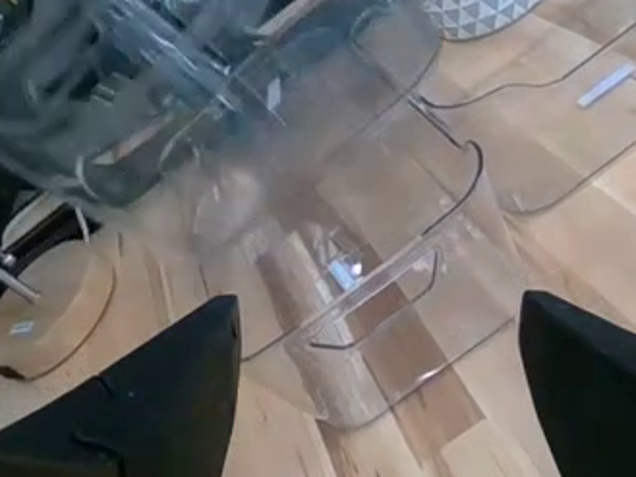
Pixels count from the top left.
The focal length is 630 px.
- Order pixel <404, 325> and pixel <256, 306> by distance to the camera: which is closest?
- pixel <404, 325>
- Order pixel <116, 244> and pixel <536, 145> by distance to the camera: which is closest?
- pixel <536, 145>
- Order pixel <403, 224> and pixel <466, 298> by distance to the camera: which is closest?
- pixel <466, 298>
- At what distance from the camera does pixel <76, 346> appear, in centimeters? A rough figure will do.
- 59 centimetres
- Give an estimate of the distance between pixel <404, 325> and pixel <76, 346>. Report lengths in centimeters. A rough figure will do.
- 34 centimetres
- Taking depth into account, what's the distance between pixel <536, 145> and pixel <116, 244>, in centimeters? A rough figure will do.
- 45 centimetres
